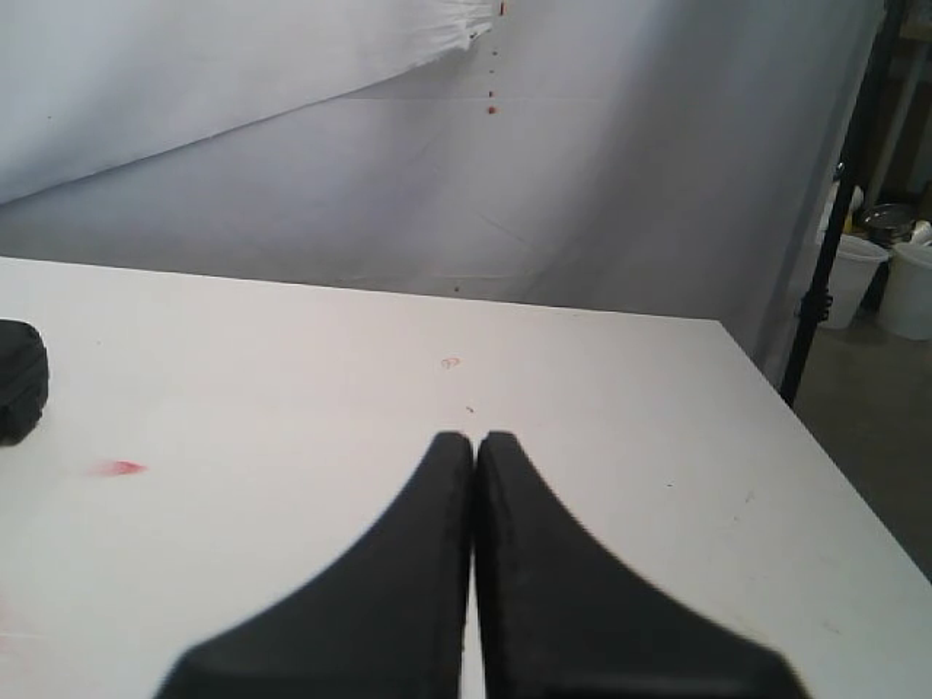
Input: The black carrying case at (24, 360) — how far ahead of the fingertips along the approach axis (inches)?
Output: 11.8 inches
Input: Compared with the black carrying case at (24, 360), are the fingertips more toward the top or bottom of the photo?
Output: bottom
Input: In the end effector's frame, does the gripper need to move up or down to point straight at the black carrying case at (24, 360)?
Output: down
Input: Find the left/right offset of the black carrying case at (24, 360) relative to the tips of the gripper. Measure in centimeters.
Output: left 26.2 centimeters
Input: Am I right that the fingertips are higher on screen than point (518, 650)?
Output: yes
